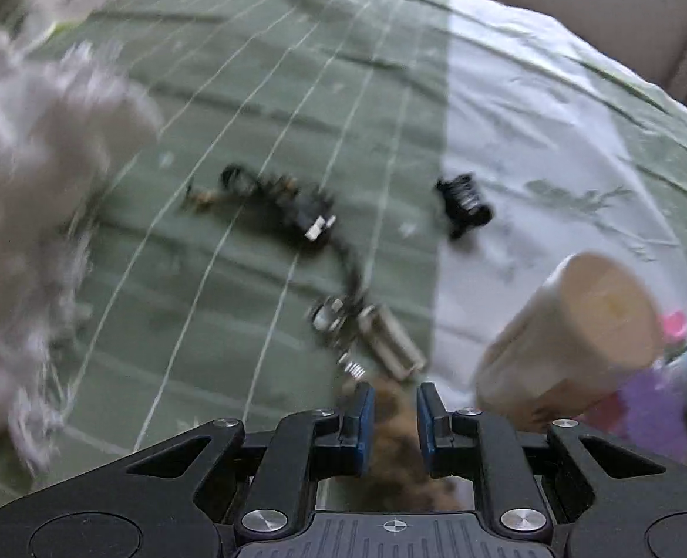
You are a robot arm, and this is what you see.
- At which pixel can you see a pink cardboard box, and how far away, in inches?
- This photo doesn't show any pink cardboard box.
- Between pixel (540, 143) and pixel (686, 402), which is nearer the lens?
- Pixel (686, 402) is closer.
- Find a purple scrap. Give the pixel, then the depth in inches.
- (650, 417), 8.7 inches
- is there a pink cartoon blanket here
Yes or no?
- No
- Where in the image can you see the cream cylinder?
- (578, 333)
